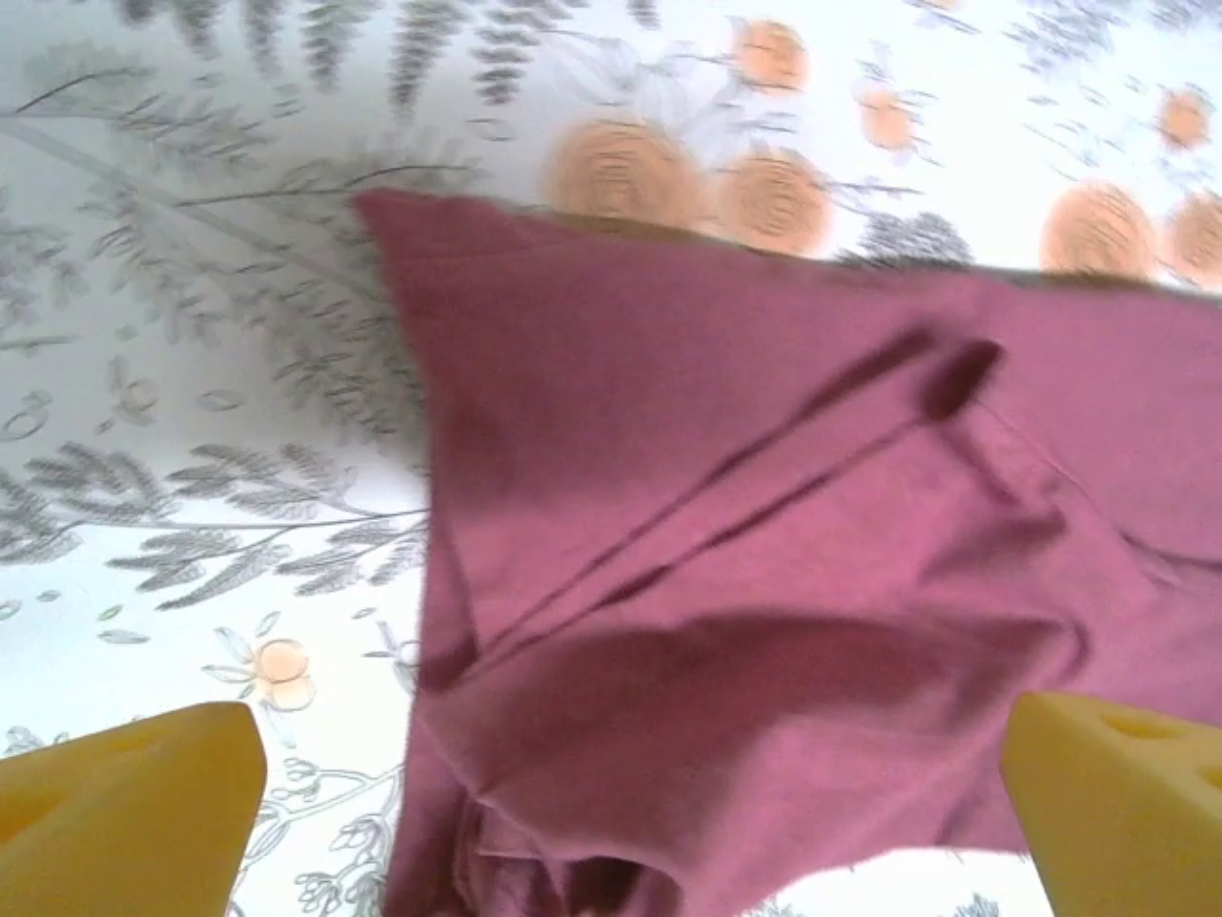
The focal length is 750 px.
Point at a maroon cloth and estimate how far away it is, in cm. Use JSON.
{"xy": [774, 516], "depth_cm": 18.5}
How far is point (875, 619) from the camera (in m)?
0.191
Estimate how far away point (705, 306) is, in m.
0.176
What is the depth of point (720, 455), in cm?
18.1
